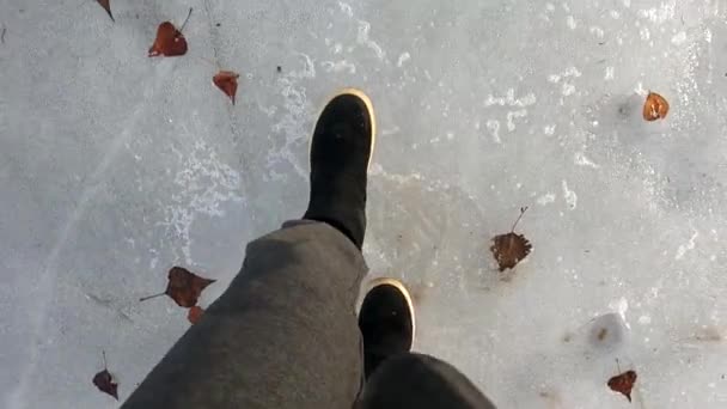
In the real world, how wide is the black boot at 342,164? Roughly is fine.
0.1 m

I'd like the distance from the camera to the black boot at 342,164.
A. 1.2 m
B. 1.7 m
B

